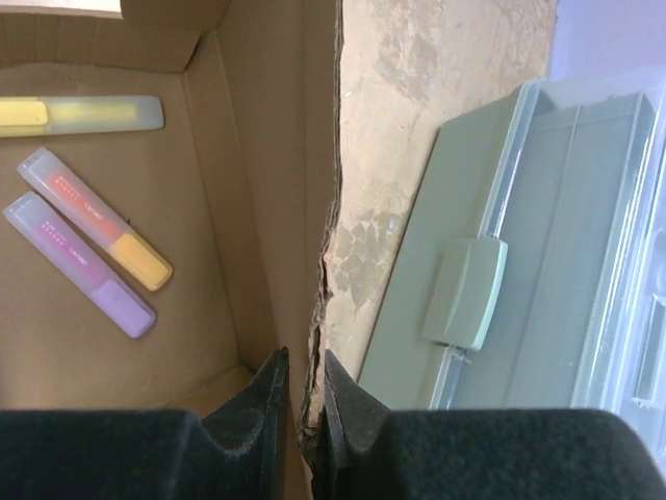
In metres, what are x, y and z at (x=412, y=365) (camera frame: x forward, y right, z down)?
(0.386, 0.067, 0.098)

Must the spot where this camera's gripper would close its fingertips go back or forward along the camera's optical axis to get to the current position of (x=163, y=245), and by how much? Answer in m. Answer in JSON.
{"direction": "forward", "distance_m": 0.176}

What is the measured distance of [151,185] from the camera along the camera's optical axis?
31.9cm

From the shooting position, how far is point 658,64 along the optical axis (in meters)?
0.572

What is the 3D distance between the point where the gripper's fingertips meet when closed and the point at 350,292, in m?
0.295

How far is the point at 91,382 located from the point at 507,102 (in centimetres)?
41.6

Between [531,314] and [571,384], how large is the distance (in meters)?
0.060

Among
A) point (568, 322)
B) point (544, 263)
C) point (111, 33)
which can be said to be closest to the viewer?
point (111, 33)

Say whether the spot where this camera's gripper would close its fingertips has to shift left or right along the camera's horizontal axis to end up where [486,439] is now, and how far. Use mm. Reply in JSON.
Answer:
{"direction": "right", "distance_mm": 21}

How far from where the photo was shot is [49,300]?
11.00 inches

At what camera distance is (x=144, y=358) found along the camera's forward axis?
313 mm

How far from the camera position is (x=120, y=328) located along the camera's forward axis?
30.4 centimetres

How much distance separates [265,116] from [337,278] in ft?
0.805

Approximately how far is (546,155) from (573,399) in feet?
0.666

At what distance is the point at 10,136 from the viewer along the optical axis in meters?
0.263

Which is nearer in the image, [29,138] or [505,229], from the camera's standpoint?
[29,138]

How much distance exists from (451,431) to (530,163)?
0.415 m

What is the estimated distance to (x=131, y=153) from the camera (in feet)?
1.018

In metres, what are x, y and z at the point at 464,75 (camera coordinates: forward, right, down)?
(0.535, 0.152, -0.203)

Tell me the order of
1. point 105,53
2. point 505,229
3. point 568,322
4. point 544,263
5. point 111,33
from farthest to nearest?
point 505,229, point 544,263, point 568,322, point 105,53, point 111,33

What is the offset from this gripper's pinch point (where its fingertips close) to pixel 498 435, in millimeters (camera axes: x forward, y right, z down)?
(-114, 22, -15)

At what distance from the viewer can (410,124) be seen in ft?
1.591

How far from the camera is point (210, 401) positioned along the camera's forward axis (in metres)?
0.328

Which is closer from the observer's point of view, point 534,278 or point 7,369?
point 7,369

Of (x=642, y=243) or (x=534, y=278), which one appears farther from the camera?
(x=534, y=278)

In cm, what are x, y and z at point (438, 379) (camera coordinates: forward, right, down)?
(35.5, 8.2, 10.1)
